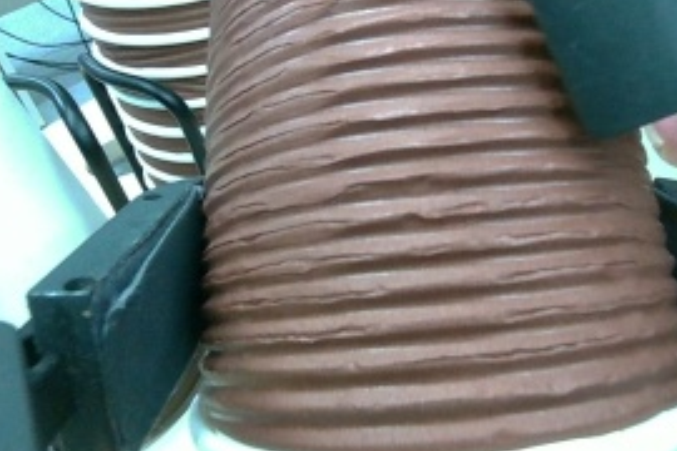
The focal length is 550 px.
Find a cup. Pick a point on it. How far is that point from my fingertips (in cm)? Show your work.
Where the fingertips would meet: at (430, 205), depth ~ 11.4 cm
Cup: at (417, 219), depth ~ 6.1 cm
Forward = object depth - fingertip depth = 6.1 - 11.4 = -5.3 cm
Right of the fingertips ~ -0.6 cm
Down from the fingertips ~ -0.2 cm
Total distance = sqrt(forward**2 + right**2 + down**2) = sqrt((-5.3)**2 + (-0.6)**2 + (-0.2)**2) = 5.3 cm
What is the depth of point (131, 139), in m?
0.247
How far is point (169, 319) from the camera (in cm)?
7.5
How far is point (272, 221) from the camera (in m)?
0.069
